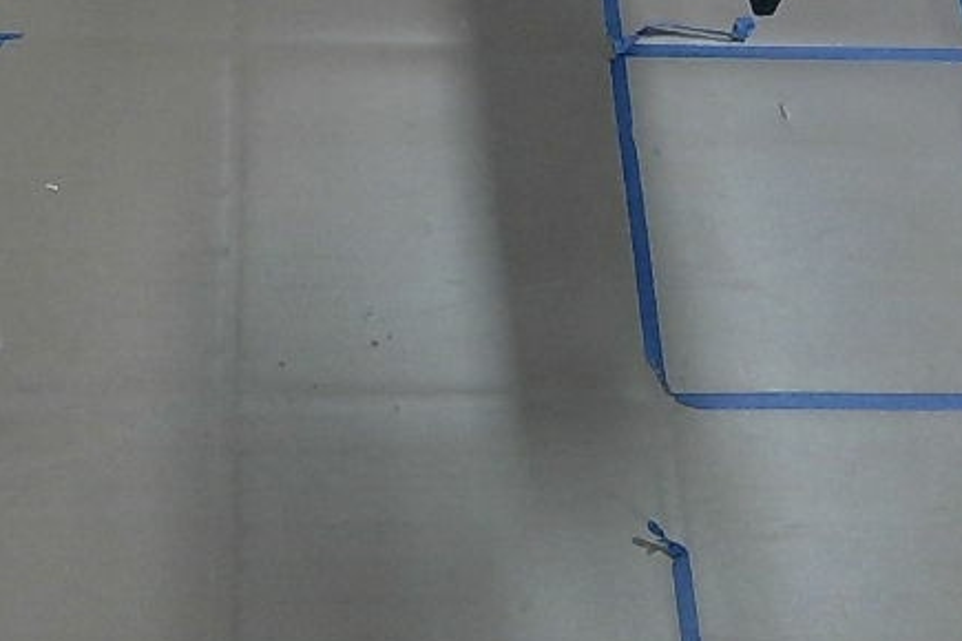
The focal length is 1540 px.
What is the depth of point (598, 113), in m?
0.96
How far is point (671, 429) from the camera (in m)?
0.86
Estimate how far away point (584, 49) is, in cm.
98.4
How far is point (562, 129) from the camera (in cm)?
95.1
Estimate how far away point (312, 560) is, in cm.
80.9
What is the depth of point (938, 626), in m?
0.81
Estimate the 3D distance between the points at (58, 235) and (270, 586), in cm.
24.2
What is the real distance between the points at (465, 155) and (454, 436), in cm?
18.0
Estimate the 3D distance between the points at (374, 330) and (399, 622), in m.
0.17
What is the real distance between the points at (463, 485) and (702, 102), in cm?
29.7
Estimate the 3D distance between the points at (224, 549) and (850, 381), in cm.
36.5
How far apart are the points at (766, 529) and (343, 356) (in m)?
0.25
